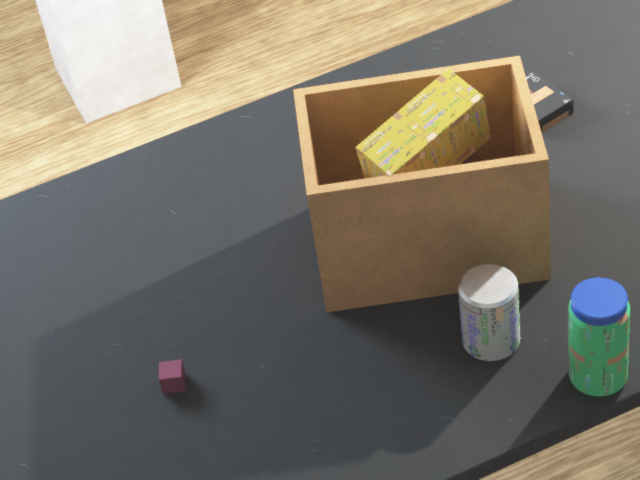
Question: Can you tell how far the cube near [172, 376] is from the camera? [metres]
Answer: Around 2.12 m.

Question: I want to know how far the jar near [598, 336] is from the camera. [metres]
Answer: Around 1.97 m.

Question: For this image, determine the depth of the can near [489, 312]. [metres]
Answer: Around 2.04 m.

Question: is point [201, 336] nearer to camera compared to point [604, 438]
Answer: Yes.

Question: Does the box near [428, 130] lie beyond 0.88 m of the camera?
Answer: Yes.

Question: Now find how far the jar near [598, 336] is from the box near [428, 130]. [metres]
Answer: Around 0.33 m.

Question: What's the z-distance of point [356, 254] from the camera? [metres]
Answer: Around 2.13 m.

Question: Relative to the camera, is point [390, 66] farther off than point [497, 380]?
Answer: Yes.

